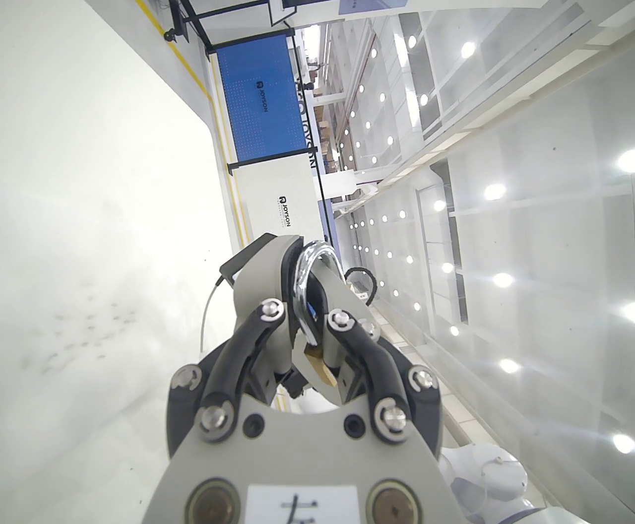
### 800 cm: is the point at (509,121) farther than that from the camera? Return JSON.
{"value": false}

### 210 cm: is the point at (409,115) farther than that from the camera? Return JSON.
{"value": true}

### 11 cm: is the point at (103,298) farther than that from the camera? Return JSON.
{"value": true}

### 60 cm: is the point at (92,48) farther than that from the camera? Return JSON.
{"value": false}

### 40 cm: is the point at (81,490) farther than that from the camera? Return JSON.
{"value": false}

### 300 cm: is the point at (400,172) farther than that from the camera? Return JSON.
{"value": true}

